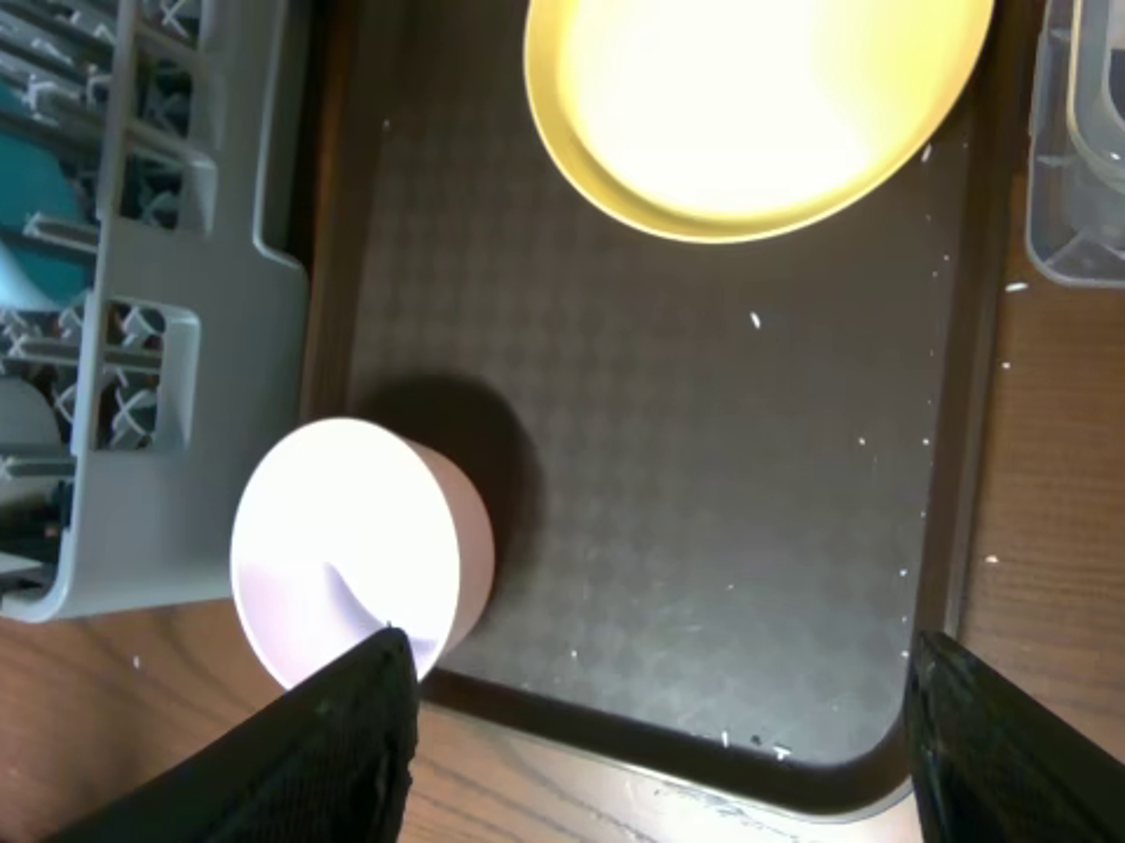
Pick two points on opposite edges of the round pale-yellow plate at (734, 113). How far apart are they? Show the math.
Real size ≈ 16.1 cm
Opposite edges: (537, 121), (938, 121)
Size in the image = 938 − 537 = 401 px
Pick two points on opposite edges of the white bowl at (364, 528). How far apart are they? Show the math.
Real size ≈ 11.7 cm
Opposite edges: (232, 559), (491, 540)
Size in the image = √((491 − 232)² + (559 − 540)²) = 260 px
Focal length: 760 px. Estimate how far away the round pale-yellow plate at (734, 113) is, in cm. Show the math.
Depth = focal length × real size ÷ size in the image = 760 × 16.1 ÷ 401 = 30.5 cm
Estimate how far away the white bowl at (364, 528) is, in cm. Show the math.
Depth = focal length × real size ÷ size in the image = 760 × 11.7 ÷ 260 = 34.2 cm
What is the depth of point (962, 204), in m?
0.280
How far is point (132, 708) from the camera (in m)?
0.419
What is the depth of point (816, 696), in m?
0.290
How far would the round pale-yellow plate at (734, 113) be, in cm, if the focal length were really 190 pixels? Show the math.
Depth = focal length × real size ÷ size in the image = 190 × 16.1 ÷ 401 = 7.6 cm
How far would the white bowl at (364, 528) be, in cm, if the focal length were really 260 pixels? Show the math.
Depth = focal length × real size ÷ size in the image = 260 × 11.7 ÷ 260 = 11.7 cm
